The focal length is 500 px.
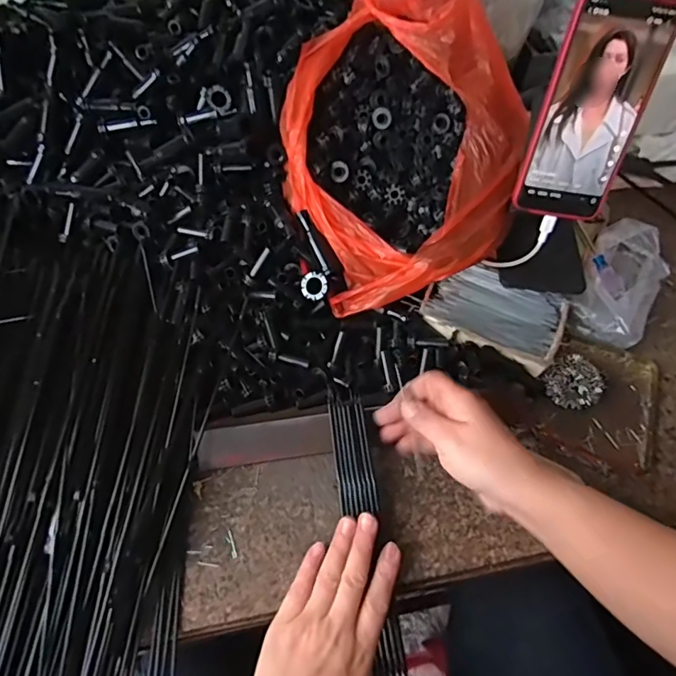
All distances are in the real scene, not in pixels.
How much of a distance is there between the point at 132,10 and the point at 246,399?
1.482 ft

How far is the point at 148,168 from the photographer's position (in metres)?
0.516

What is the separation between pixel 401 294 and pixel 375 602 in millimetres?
250

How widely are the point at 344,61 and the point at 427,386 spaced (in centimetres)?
32.5

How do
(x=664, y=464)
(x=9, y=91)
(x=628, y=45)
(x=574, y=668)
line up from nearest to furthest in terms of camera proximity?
1. (x=628, y=45)
2. (x=664, y=464)
3. (x=574, y=668)
4. (x=9, y=91)

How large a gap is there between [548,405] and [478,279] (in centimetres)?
13.5

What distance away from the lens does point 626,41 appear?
15.08 inches

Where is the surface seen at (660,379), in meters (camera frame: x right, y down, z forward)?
(0.308, 0.040, 0.485)

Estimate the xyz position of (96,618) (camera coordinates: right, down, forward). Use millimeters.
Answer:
(-167, 193, 343)

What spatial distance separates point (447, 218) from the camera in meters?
0.435

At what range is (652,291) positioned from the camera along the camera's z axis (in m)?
0.533

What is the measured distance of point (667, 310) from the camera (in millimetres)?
534

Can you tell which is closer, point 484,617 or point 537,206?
point 537,206

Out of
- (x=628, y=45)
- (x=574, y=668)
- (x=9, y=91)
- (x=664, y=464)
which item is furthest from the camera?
(x=9, y=91)

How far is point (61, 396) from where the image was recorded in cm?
39.4

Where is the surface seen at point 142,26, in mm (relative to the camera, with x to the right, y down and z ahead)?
(-209, -334, 547)

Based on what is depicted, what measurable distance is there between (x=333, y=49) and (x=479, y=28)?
134 mm

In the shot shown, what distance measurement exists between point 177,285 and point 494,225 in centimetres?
28.9

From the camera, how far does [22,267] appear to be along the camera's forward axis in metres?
0.446

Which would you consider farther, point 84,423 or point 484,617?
point 484,617

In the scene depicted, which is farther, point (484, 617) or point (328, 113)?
point (484, 617)

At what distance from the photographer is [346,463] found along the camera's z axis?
407 mm

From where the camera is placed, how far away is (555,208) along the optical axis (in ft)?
1.485
